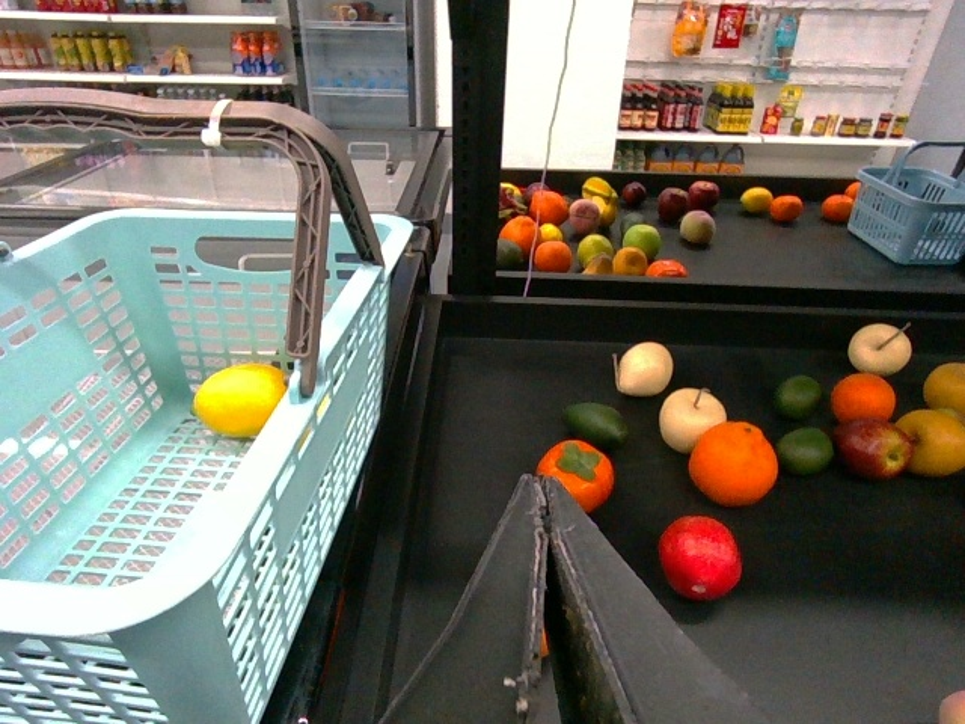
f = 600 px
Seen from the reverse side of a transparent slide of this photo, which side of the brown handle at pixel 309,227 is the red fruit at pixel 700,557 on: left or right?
Left.

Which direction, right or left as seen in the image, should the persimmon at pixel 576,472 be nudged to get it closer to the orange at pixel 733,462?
Right.

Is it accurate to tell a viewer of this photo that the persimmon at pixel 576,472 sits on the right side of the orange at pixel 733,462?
No.

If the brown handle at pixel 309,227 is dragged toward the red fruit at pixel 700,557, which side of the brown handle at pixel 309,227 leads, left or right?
Right.

